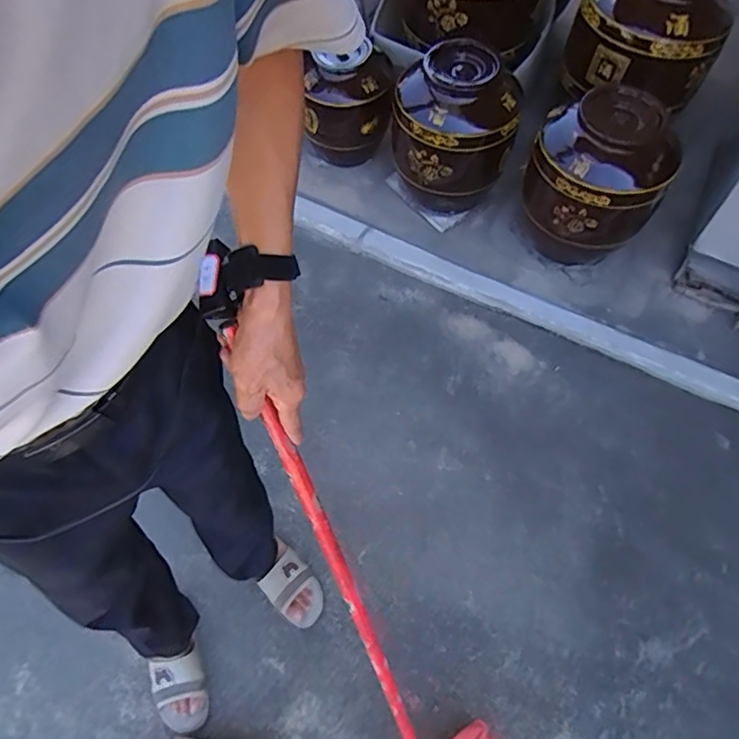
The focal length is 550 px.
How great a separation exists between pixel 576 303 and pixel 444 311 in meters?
0.372

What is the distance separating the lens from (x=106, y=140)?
26.7 cm

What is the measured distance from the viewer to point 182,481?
2.367 feet

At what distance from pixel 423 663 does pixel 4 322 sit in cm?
111.0

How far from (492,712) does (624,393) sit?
82.3 cm

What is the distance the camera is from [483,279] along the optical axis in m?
1.599

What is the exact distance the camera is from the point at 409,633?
3.819 ft

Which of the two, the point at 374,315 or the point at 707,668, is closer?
the point at 707,668

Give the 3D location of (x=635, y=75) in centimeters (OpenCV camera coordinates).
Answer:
(74.9, -82.7, 155.6)

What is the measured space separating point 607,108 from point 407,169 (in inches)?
21.18

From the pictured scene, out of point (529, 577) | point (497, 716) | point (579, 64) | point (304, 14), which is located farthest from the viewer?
point (579, 64)

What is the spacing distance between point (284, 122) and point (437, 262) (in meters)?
1.230

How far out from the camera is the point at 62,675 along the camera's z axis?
113.3 centimetres

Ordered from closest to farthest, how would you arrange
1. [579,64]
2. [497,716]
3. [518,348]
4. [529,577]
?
[497,716], [529,577], [518,348], [579,64]

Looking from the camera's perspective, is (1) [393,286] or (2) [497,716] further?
(1) [393,286]

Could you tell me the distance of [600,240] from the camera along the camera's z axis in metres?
1.428

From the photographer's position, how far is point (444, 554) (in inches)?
49.27

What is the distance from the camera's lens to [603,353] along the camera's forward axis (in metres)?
1.498

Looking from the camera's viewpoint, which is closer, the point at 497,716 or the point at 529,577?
the point at 497,716

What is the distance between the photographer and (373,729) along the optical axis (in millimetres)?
1074

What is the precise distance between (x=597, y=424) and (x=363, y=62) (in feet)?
3.904

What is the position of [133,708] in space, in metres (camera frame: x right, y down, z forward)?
(-0.467, 0.672, 1.096)

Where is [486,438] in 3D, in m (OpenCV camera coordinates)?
(0.294, 0.173, 1.393)
